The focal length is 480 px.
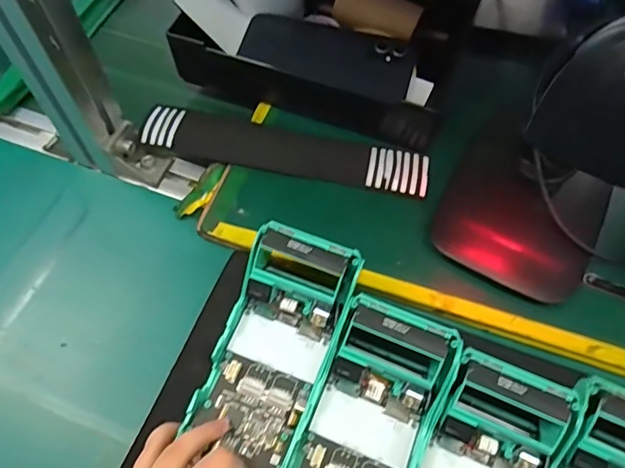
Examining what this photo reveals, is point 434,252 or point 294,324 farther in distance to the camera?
point 434,252

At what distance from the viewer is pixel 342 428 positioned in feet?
1.056

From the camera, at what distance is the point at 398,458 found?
1.032 feet

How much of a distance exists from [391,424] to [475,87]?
28.0 centimetres

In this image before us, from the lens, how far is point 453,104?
1.367 feet

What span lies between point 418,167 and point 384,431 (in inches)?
8.66

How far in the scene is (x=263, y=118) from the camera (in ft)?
1.497

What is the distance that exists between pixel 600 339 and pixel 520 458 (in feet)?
0.418

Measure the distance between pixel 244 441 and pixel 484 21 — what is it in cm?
54.2

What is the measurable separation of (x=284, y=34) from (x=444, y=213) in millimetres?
235

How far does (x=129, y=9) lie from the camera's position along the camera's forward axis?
1.880 ft

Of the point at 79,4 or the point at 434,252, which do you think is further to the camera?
the point at 79,4

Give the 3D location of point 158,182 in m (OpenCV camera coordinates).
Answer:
(-0.140, -0.047, 0.438)

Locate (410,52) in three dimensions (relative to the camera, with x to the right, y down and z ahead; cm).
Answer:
(8.9, -16.6, 44.1)

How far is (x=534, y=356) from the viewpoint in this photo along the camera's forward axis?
0.366m

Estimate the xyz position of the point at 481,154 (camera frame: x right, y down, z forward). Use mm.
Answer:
(141, -67, 405)

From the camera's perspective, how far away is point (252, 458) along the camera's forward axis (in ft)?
1.025

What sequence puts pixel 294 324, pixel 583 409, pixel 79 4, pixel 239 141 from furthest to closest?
pixel 79 4 → pixel 239 141 → pixel 294 324 → pixel 583 409

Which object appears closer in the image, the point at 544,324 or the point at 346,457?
the point at 346,457

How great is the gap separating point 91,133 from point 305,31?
0.223 metres

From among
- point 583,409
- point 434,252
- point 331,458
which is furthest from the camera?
point 434,252

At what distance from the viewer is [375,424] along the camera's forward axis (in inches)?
12.74

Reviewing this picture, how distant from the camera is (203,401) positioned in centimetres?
33.0
